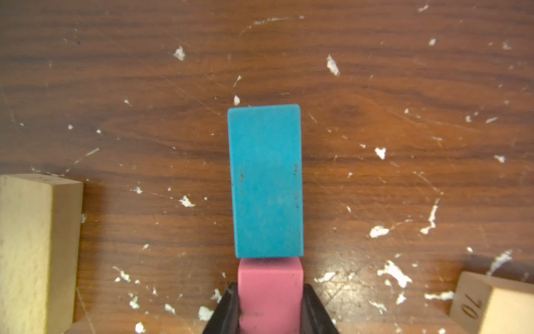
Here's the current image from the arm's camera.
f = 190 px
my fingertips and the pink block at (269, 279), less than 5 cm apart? Yep.
